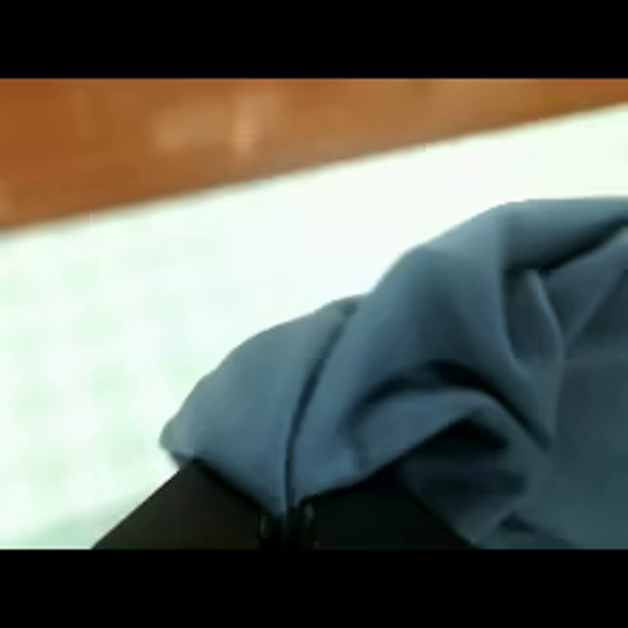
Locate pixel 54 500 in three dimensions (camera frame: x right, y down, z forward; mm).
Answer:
(-220, 162, 622)

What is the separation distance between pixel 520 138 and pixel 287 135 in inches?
13.05

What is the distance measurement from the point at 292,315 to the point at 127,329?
18.0 cm

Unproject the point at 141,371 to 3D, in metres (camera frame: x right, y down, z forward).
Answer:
(-0.157, 0.048, 0.699)

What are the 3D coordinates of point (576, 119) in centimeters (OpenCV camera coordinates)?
(40.1, -29.1, 95.2)

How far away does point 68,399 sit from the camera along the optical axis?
677 millimetres

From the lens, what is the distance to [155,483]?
25.12 inches

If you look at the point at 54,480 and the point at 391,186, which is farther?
the point at 391,186

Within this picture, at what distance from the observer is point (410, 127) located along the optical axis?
0.893m

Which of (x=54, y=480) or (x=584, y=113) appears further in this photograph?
(x=584, y=113)

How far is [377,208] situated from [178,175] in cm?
24.8

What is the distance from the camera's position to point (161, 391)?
689mm

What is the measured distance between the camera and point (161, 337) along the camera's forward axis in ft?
2.367

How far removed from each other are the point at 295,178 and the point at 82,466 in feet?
1.430

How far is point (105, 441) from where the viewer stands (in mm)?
656

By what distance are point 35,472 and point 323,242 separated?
406mm

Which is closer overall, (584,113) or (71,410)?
(71,410)

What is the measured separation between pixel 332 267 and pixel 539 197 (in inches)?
11.81

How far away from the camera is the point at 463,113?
2.989 ft

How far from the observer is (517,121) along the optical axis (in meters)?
0.941

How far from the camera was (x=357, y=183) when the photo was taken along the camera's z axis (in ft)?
2.813
